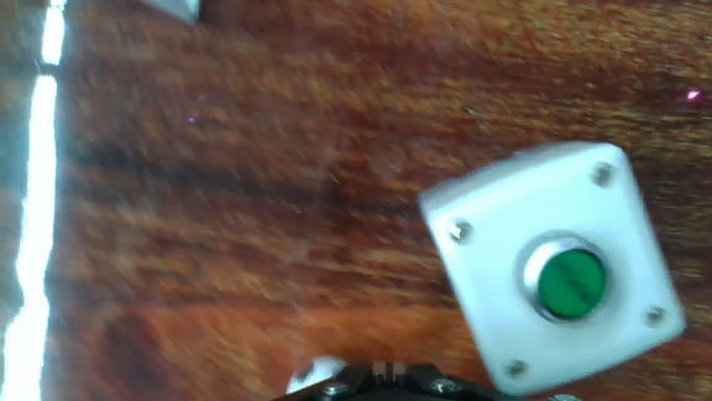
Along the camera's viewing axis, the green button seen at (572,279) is 18.2 cm out.
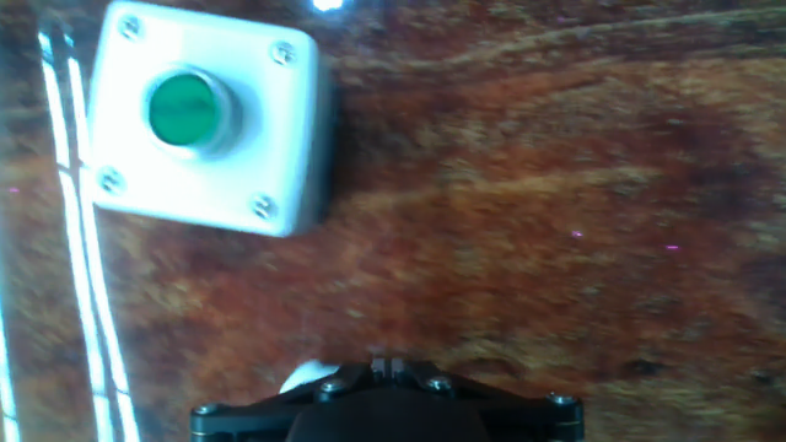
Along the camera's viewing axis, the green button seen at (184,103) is 17.8 cm out.
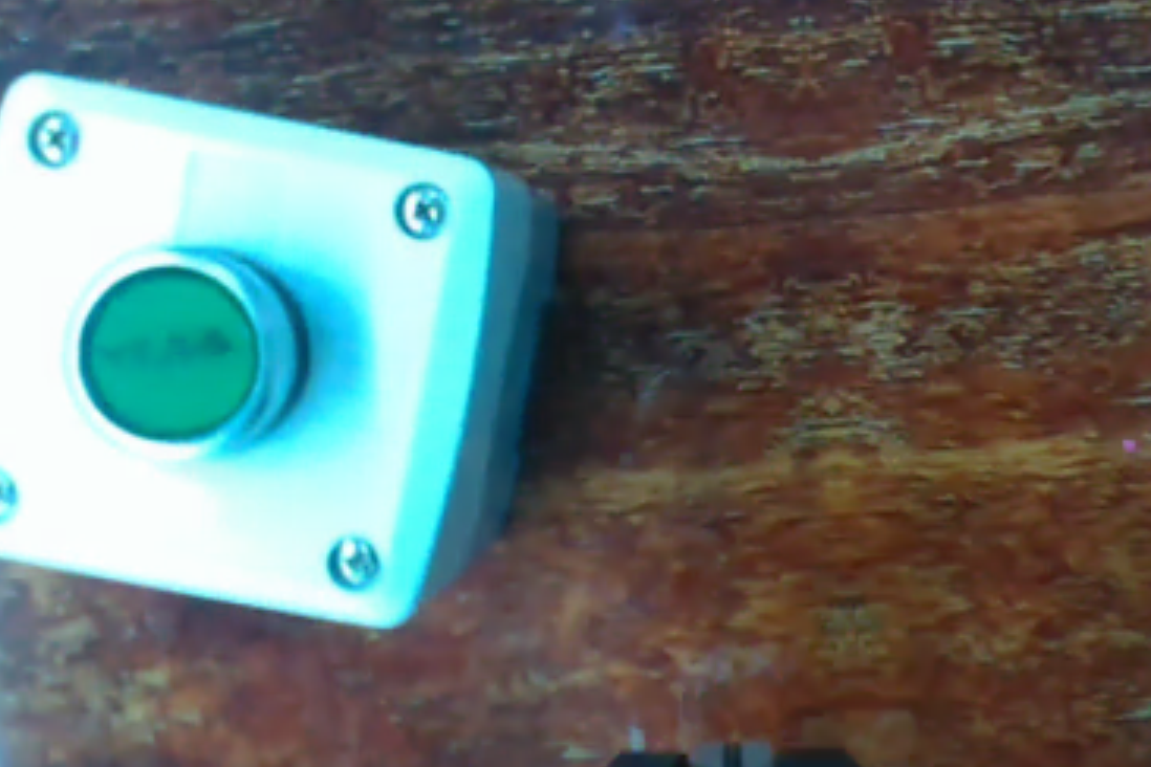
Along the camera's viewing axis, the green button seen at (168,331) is 19.0 cm out.
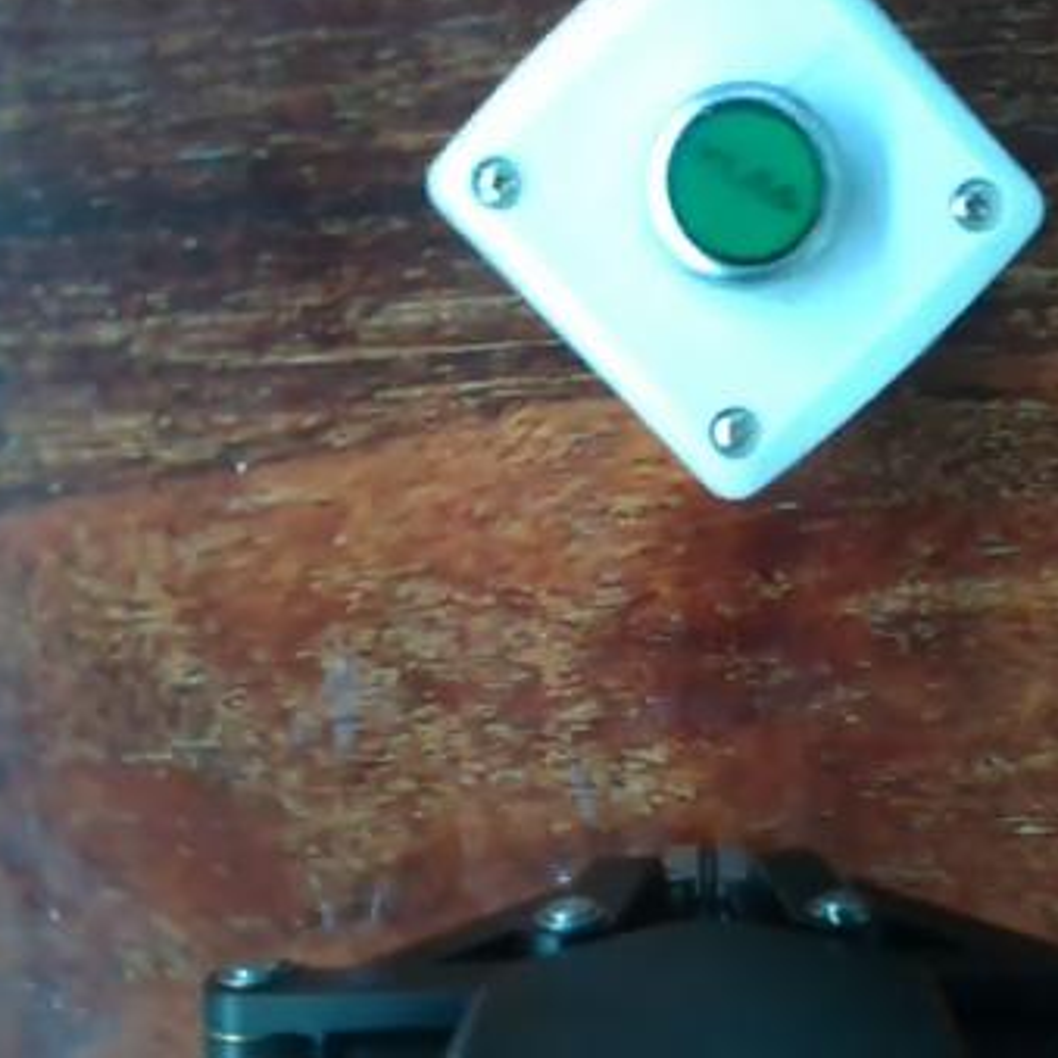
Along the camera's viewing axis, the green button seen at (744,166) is 20.4 cm out.
